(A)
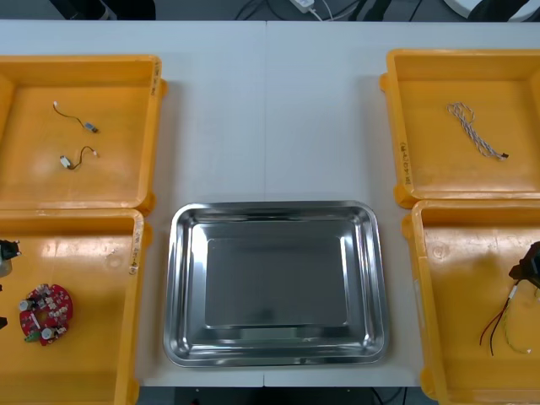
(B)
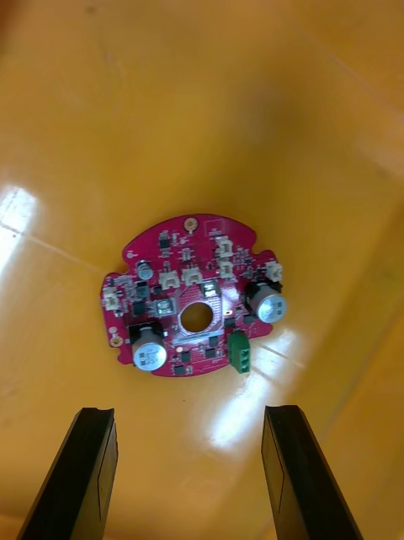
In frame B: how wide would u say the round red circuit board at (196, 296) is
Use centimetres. 8.8 cm
